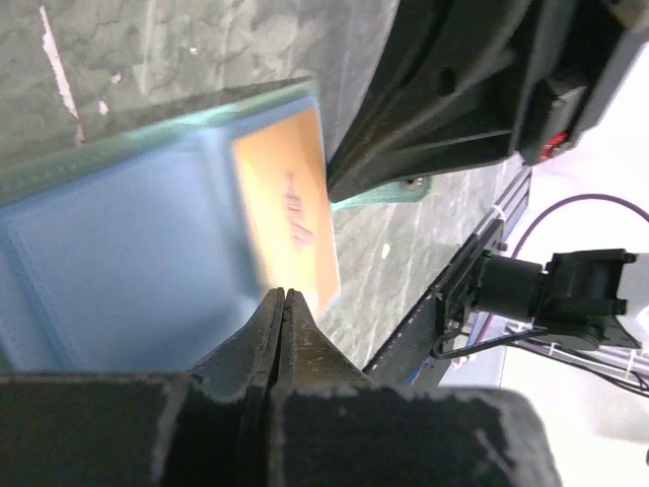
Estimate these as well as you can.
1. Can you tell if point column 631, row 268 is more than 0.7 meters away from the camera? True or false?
false
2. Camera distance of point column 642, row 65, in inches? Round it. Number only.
22
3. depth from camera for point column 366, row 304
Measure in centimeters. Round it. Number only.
28
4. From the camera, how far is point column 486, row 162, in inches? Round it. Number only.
7
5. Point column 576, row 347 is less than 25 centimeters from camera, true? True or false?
false
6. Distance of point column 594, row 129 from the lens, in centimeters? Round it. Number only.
61
